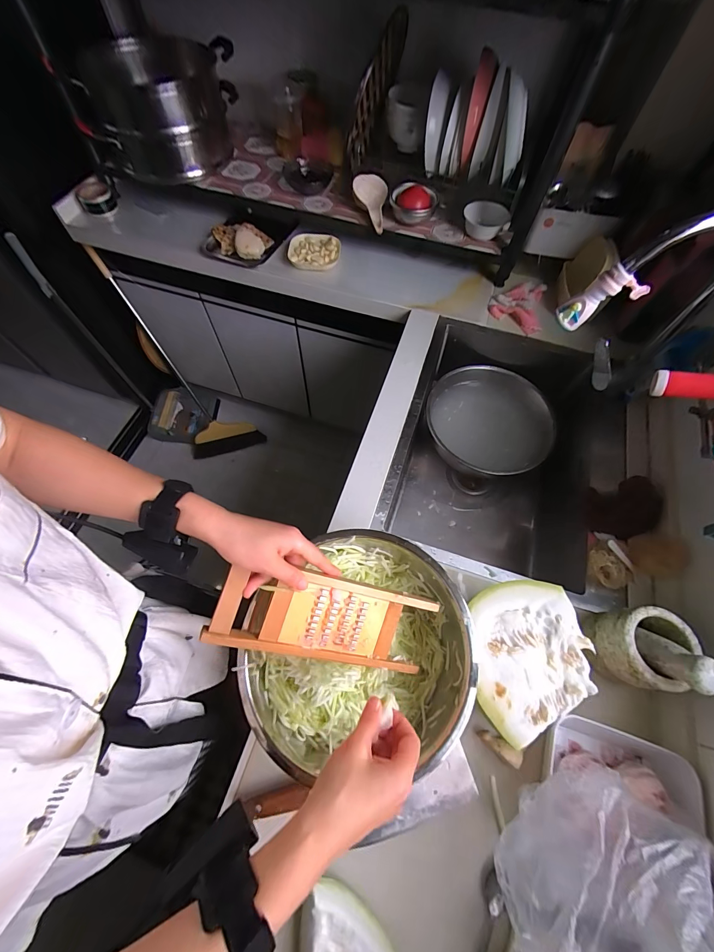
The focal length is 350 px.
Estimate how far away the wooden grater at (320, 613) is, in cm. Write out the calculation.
Edge pixels: (225, 580), (438, 611)
Actual size ≈ 25.6 cm
Size in pixels = √((438 − 225)² + (611 − 580)²) = 215 px
Depth = focal length × actual size ÷ size in pixels = 350 × 25.6 ÷ 215 = 41.7 cm
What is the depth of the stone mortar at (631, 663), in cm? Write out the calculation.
Edge pixels: (593, 649), (702, 649)
Actual size ≈ 15.7 cm
Size in pixels = 702 − 593 = 109 px
Depth = focal length × actual size ÷ size in pixels = 350 × 15.7 ÷ 109 = 50.4 cm
